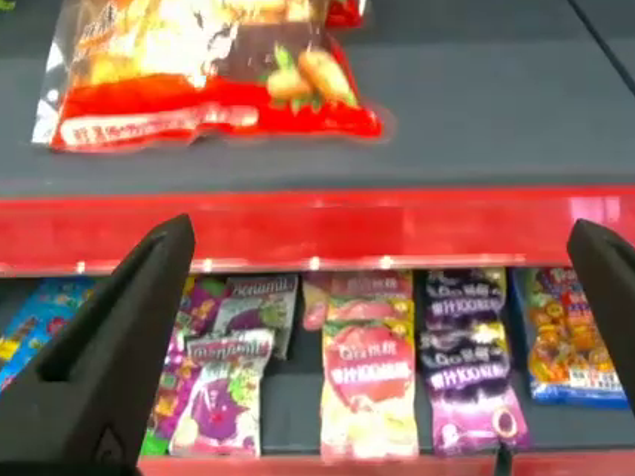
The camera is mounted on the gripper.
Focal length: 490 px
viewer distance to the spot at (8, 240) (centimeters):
26.5
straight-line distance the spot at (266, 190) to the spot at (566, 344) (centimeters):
49.2
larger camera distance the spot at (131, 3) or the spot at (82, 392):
spot at (131, 3)
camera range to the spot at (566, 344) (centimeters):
57.3
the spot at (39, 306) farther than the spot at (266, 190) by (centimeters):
43.2
